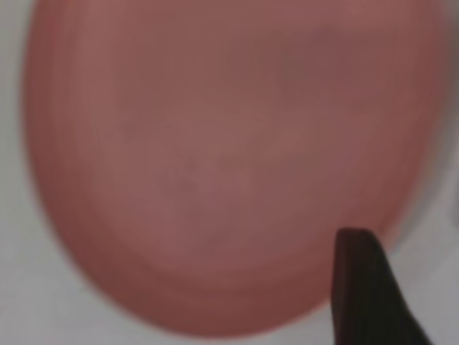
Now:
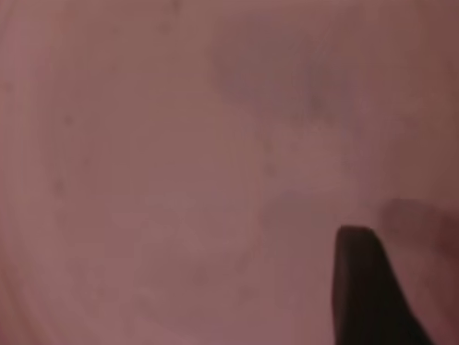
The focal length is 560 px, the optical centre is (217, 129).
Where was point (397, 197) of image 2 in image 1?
[378, 97]
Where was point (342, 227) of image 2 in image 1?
on the gripper
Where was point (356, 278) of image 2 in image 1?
on the gripper
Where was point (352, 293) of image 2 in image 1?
on the gripper
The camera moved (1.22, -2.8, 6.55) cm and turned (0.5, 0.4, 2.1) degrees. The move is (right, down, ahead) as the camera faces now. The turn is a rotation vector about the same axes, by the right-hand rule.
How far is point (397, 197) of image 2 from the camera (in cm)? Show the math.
Same point in image 1: (378, 97)
Lens distortion: small
Without the rotation = (378, 97) rotated by (-0.5, -0.4, -2.1) degrees = (373, 96)
Shift in y = 96 - 197 = -101 px
Pixels from centre = 96 - 129 = -33 px
Depth = (focal length * move down - pixels from centre * move ahead) / shift = (560 * (-2.8) - (-33) * 6.55) / (-101) = (-1568 - (-216.15)) / (-101) = -1351.85 / (-101) = 13.4 cm
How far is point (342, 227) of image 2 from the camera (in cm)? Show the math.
Same point in image 1: it moves with the camera, so can't triangulate
Estimated depth ≈ 14.3 cm
